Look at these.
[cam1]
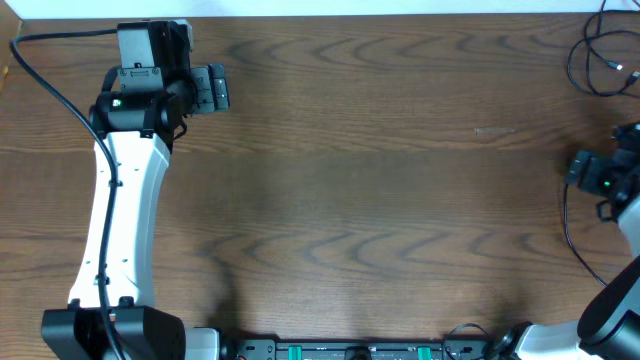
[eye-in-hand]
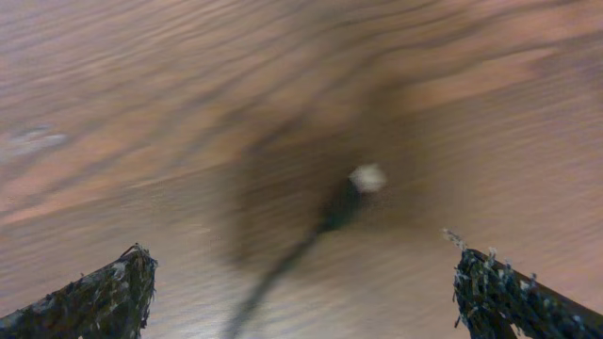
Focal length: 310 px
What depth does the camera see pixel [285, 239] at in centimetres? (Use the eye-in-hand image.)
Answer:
16.4 cm
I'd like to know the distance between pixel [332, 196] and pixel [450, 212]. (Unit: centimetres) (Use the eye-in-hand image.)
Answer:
6.5 cm
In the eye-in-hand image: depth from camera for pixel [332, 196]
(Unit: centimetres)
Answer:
16.9 cm
